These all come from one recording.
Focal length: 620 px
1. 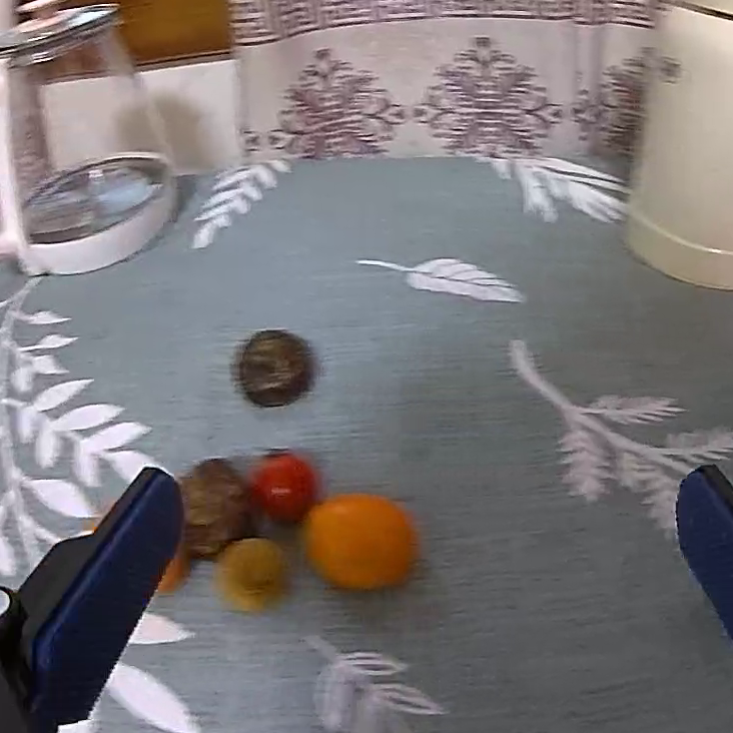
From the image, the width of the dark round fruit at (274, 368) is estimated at 4.4 cm.
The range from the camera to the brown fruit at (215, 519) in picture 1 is 22.3 cm.
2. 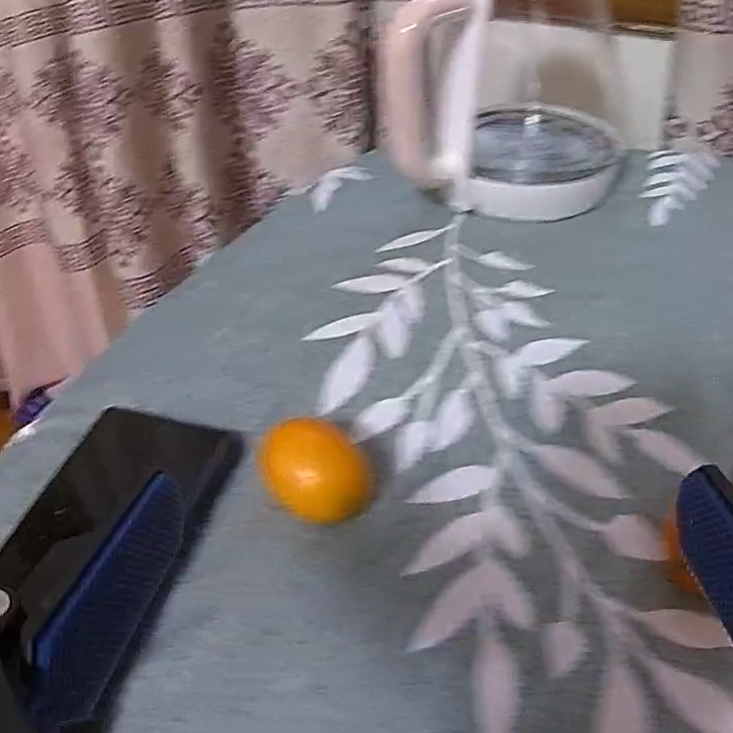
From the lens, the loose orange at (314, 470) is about 21.9 cm away.
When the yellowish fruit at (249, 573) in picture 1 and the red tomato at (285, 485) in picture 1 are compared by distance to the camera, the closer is the yellowish fruit.
